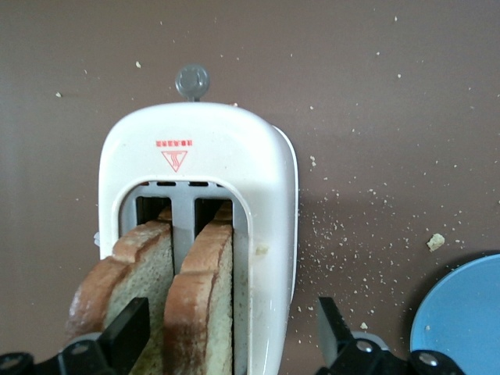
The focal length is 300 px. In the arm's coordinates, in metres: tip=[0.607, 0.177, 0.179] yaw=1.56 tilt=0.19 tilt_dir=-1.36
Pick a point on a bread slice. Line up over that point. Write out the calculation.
Bread slice: at (204, 301)
Where the gripper would land: (233, 305)
Error right in the image ≈ -0.005 m
Error up in the image ≈ 0.018 m
Image right, in the arm's axes = (cos(yaw), sin(yaw)) = (cos(1.56), sin(1.56)) = (0.011, 1.000)
Image up, in the arm's axes = (-sin(yaw), cos(yaw)) = (-1.000, 0.011)
Move = error right × image right + error up × image up = -0.005 × (0.011, 1.000) + 0.018 × (-1.000, 0.011) = (-0.018, -0.005) m
Target = tip + move = (0.607, 0.177) + (-0.018, -0.005) = (0.589, 0.172) m
Distance to move = √((-0.018)² + (-0.005)²) = 0.019 m
Lined up before the move (within 0.02 m)? 0.019 < 0.02, so yes
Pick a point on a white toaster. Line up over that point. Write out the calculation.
White toaster: at (199, 169)
Where the gripper would land: (233, 305)
Error right in the image ≈ -0.028 m
Error up in the image ≈ 0.073 m
Image right, in the arm's axes = (cos(yaw), sin(yaw)) = (cos(1.56), sin(1.56)) = (0.011, 1.000)
Image up, in the arm's axes = (-sin(yaw), cos(yaw)) = (-1.000, 0.011)
Move = error right × image right + error up × image up = -0.028 × (0.011, 1.000) + 0.073 × (-1.000, 0.011) = (-0.073, -0.027) m
Target = tip + move = (0.607, 0.177) + (-0.073, -0.027) = (0.534, 0.150) m
Distance to move = √((-0.073)² + (-0.027)²) = 0.078 m
Lined up before the move (within 0.02 m)? 0.078 ≥ 0.02, so no
